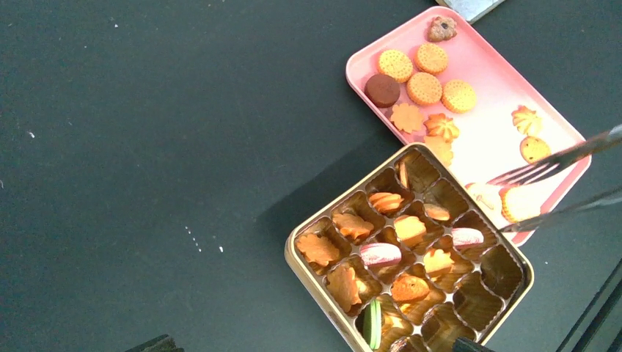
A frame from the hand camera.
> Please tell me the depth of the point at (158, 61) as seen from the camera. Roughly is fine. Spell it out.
Thirty-seven centimetres
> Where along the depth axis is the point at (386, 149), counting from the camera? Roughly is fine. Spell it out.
Thirty-eight centimetres
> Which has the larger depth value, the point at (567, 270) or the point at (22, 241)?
The point at (567, 270)
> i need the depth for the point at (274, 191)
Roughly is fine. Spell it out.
Thirty-four centimetres
